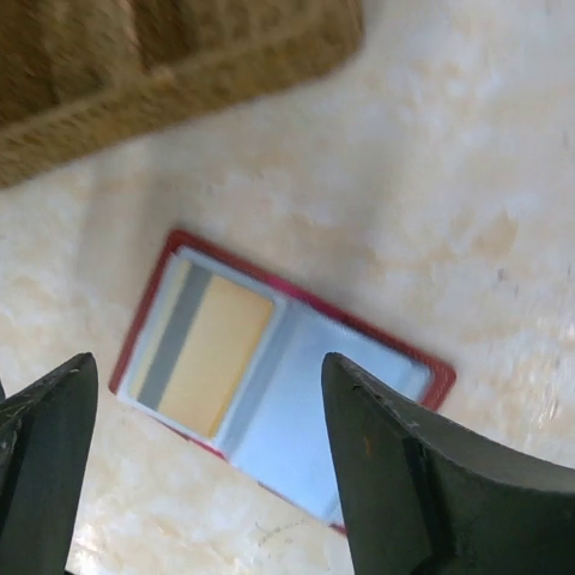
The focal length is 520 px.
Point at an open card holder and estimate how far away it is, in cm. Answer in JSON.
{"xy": [302, 421], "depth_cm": 26.0}
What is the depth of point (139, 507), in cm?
31.3
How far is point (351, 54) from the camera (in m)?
0.23
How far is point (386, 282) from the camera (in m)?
0.25
